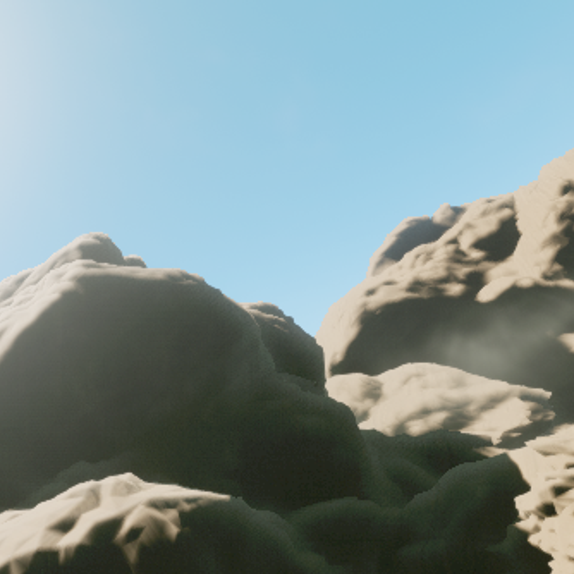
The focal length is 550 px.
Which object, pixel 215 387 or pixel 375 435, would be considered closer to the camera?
pixel 215 387

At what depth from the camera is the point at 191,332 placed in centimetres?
3052

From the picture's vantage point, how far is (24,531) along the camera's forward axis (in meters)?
14.1

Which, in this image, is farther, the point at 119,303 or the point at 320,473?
the point at 119,303

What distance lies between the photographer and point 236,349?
33.5 metres

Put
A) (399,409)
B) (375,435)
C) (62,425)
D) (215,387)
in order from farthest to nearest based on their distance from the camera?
(399,409) > (375,435) > (215,387) > (62,425)

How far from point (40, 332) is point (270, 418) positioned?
40.6 ft

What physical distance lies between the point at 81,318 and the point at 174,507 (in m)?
16.5

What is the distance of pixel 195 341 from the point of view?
30.1 meters

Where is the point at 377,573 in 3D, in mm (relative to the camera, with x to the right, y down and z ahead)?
(3030, 9816, 21367)

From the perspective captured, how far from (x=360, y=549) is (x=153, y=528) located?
9834 mm

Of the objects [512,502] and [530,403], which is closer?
[512,502]

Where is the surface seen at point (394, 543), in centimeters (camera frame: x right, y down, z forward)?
(399, 965, 2329)

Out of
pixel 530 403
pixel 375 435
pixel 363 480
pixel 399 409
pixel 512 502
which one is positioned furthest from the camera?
pixel 399 409

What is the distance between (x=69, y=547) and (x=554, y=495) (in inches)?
466

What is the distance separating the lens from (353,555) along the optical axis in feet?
68.0

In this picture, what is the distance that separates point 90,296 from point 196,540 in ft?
63.5

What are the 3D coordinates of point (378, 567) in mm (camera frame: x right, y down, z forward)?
(3221, 10043, 22241)

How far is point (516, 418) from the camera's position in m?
72.7

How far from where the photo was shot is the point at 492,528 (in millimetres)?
19411

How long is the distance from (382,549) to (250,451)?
7.57m

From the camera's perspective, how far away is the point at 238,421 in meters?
29.6

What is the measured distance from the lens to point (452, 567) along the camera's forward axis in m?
19.7
